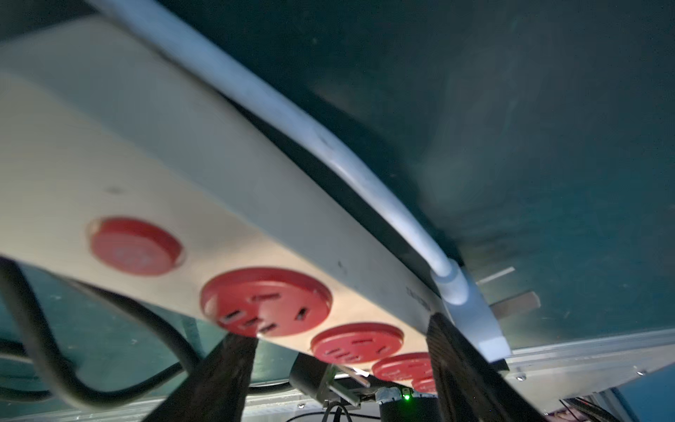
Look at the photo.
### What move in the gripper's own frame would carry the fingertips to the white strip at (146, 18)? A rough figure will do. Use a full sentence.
The arm brings its fingertips to the white strip at (146, 18) by translating the gripper 36 mm left, 96 mm up and 10 mm back.

